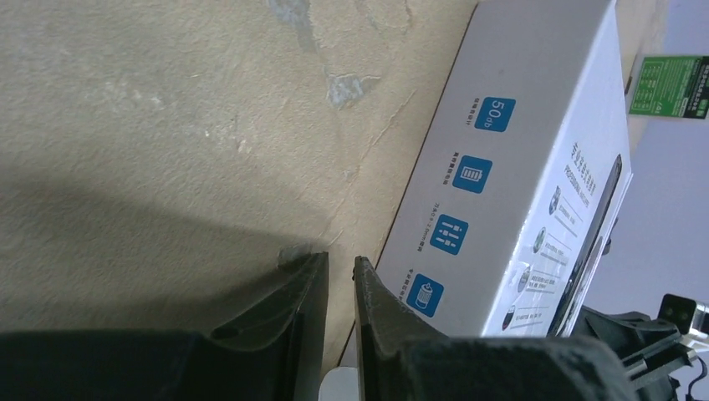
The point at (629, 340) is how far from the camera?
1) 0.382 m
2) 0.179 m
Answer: 1) 0.382 m
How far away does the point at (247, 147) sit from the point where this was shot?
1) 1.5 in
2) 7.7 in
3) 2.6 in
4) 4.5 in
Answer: 4) 4.5 in
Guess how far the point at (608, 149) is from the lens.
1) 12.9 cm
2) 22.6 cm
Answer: 2) 22.6 cm
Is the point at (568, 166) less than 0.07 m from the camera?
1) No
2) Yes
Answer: 1) No
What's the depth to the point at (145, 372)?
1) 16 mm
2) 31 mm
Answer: 2) 31 mm
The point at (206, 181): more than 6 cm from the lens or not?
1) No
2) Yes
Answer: 2) Yes
